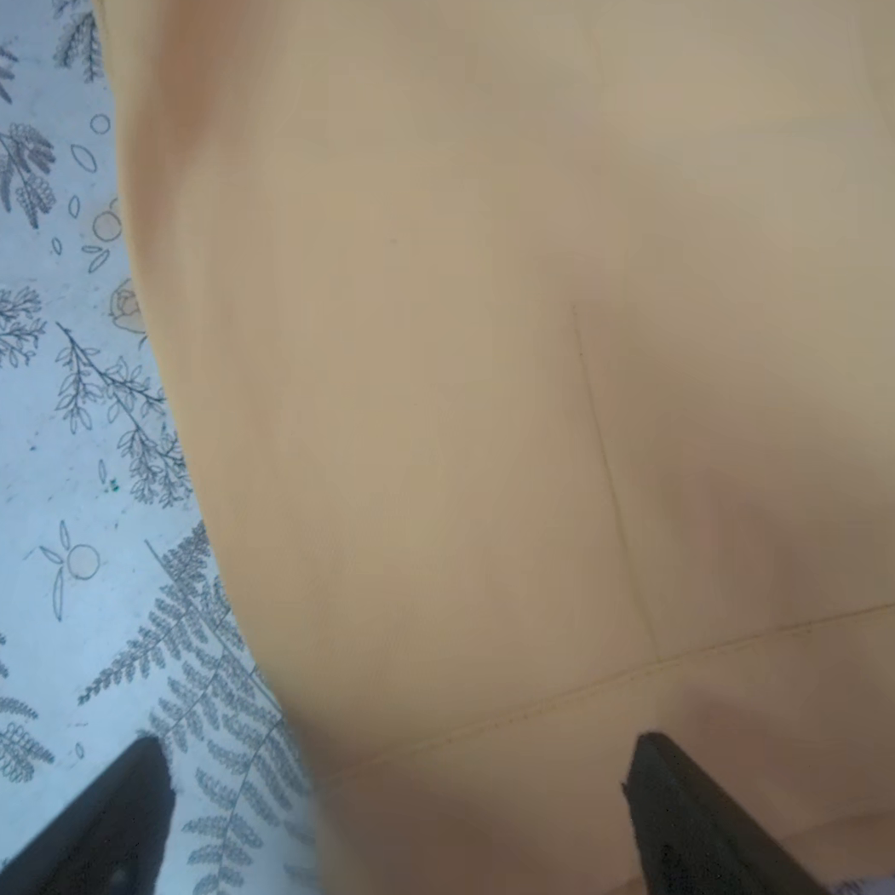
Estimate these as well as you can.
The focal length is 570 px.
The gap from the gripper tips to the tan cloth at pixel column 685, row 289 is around 0.12 m.
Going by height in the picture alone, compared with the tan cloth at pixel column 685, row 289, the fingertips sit lower.
